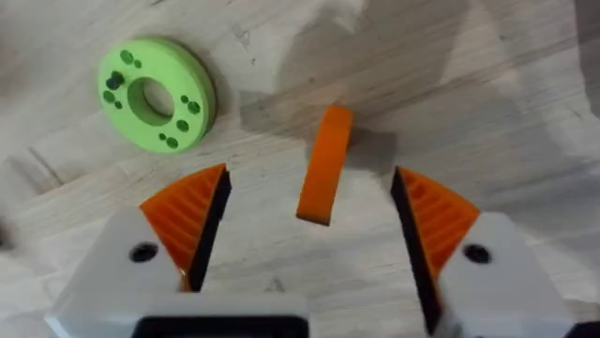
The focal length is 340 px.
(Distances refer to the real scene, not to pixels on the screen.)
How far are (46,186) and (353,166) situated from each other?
31.0 cm

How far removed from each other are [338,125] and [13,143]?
0.323 m

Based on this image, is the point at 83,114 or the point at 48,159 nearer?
the point at 83,114

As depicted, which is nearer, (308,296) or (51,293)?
(308,296)

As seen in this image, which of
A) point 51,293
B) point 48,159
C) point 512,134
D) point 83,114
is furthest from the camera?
point 51,293

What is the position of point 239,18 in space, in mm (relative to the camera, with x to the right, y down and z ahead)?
(-46, -103, 242)

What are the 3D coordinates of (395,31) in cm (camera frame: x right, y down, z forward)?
(6.0, -8.8, 22.8)

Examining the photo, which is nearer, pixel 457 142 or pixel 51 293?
pixel 457 142

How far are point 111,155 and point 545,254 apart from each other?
0.383m

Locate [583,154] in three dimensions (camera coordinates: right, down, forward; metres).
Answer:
(0.195, -0.007, 0.239)

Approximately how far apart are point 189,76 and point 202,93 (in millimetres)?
15

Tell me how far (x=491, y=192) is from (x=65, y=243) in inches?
16.93

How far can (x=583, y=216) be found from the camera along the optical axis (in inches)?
10.16

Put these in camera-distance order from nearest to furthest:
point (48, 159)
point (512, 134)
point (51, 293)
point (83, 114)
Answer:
point (512, 134)
point (83, 114)
point (48, 159)
point (51, 293)

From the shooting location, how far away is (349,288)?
0.331 meters

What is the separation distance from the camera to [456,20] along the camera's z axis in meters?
0.218

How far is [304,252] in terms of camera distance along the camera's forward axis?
32.2 cm

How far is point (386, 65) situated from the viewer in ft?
0.779

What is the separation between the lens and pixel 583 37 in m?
0.210

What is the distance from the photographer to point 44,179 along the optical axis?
0.344 meters

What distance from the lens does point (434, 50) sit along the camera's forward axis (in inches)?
8.97

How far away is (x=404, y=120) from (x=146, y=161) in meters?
0.226

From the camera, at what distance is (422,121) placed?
250mm
